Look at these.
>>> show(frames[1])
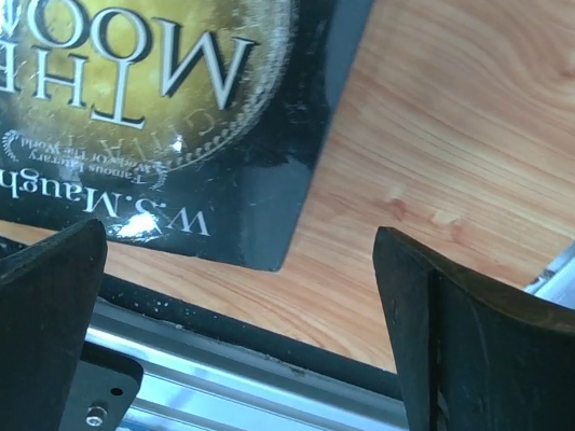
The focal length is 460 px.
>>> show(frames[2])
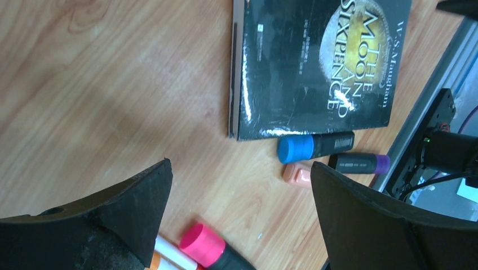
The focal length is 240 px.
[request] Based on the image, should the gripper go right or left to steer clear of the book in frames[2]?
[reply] left
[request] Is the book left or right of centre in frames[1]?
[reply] left
